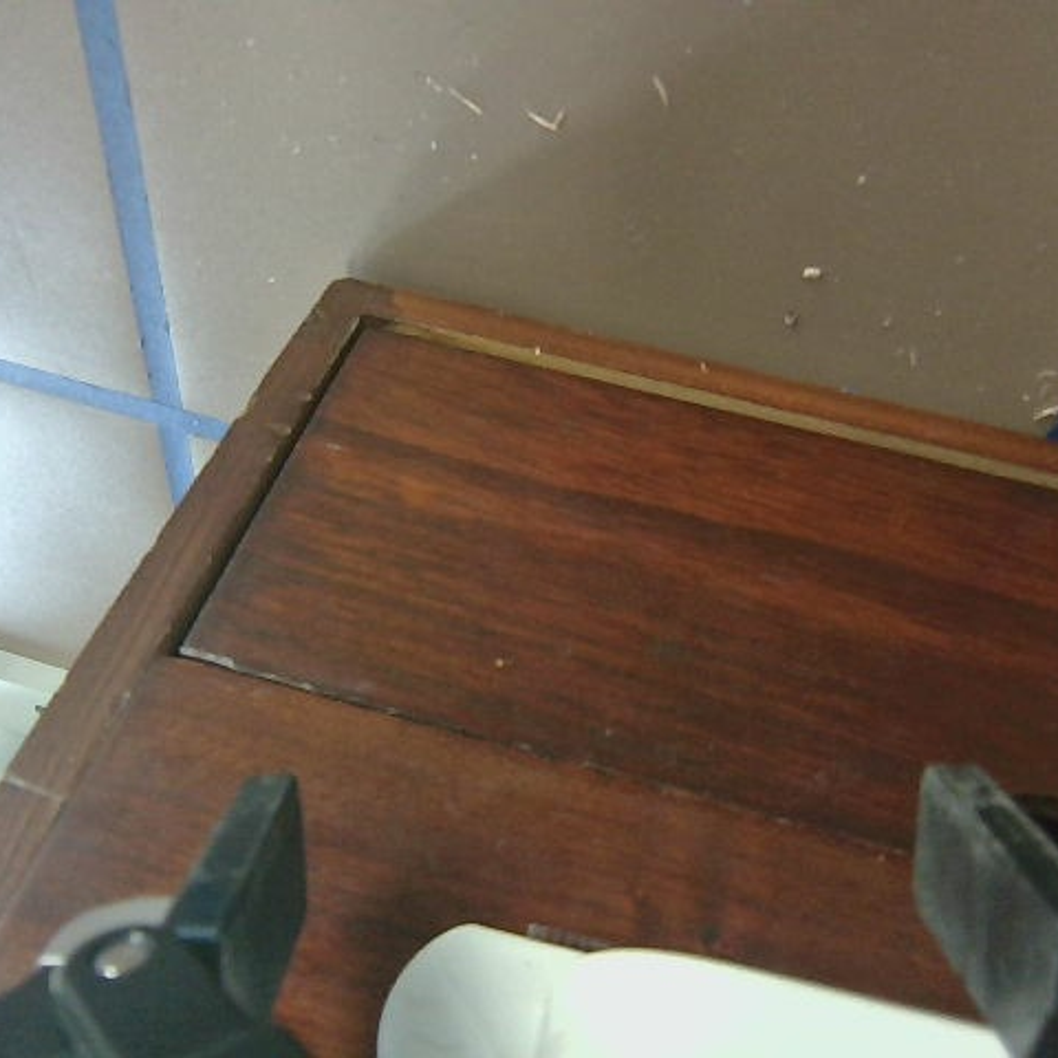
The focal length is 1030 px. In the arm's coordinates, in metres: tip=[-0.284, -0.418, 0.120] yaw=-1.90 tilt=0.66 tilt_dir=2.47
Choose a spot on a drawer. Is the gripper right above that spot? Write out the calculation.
Drawer: pixel (695, 616)
Where the gripper would land: (721, 306)
Gap right in the image: about 0.008 m, after correcting for the viewing angle (in raw pixels, the point is left of the landing spot)
Gap up in the image: about -0.018 m
Image right, in the arm's axes = (cos(yaw), sin(yaw)) = (cos(-1.90), sin(-1.90)) = (-0.323, -0.946)
Image up, in the arm's axes = (-sin(yaw), cos(yaw)) = (0.946, -0.323)
Move = gap right * image right + gap up * image up = 0.008 * (-0.323, -0.946) + (-0.018) * (0.946, -0.323) = (-0.020, -0.002) m
Target = tip + move = (-0.284, -0.418) + (-0.020, -0.002) = (-0.304, -0.420) m
Length of the move = sqrt((-0.020)^2 + (-0.002)^2) = 0.02010 m
Lined up (within 0.02 m)? 0.02010 >= 0.02, so no
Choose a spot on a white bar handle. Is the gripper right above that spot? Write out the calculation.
White bar handle: pixel (552, 1006)
Where the gripper would land: (721, 306)
Gap right in the image: about -0.001 m
Gap up in the image: about -0.018 m
Image right, in the arm's axes = (cos(yaw), sin(yaw)) = (cos(-1.90), sin(-1.90)) = (-0.323, -0.946)
Image up, in the arm's axes = (-sin(yaw), cos(yaw)) = (0.946, -0.323)
Move = gap right * image right + gap up * image up = -0.001 * (-0.323, -0.946) + (-0.018) * (0.946, -0.323) = (-0.017, 0.007) m
Target = tip + move = (-0.284, -0.418) + (-0.017, 0.007) = (-0.301, -0.411) m
Length of the move = sqrt((-0.017)^2 + 0.007^2) = 0.018 m
Lined up (within 0.02 m)? 0.018 < 0.02, so yes
